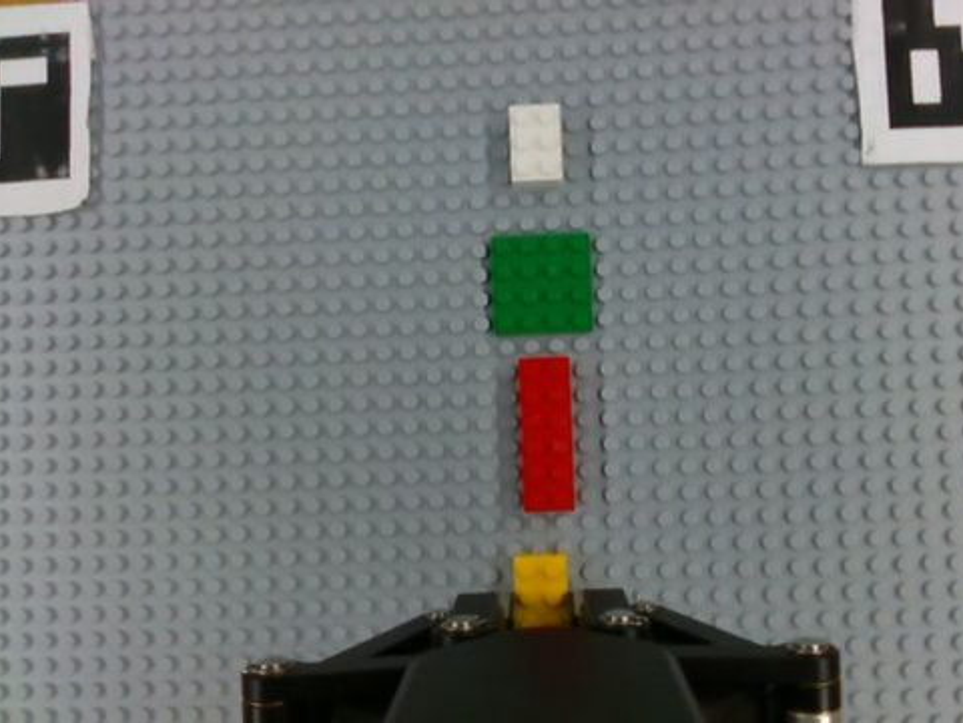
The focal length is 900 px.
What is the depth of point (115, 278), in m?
0.297
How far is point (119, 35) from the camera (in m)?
0.303
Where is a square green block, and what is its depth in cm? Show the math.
Pixel: (542, 286)
Edges: (490, 286), (592, 282)
Apparent size = √((592 − 490)² + (286 − 282)²) = 102 px
True size ≈ 3.2 cm
Distance from the camera = focal length × true size ÷ apparent size = 900 × 3.2 ÷ 102 = 28.2 cm
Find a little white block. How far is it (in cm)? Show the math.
Pixel: (536, 143)
Edges: (534, 105), (537, 184)
Apparent size = √((537 − 534)² + (184 − 105)²) = 79 px
True size ≈ 2.4 cm
Distance from the camera = focal length × true size ÷ apparent size = 900 × 2.4 ÷ 79 = 27.3 cm
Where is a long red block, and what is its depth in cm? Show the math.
Pixel: (546, 434)
Edges: (543, 358), (549, 511)
Apparent size = √((549 − 543)² + (511 − 358)²) = 153 px
True size ≈ 4.7 cm
Distance from the camera = focal length × true size ÷ apparent size = 900 × 4.7 ÷ 153 = 27.6 cm
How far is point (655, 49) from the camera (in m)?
0.293
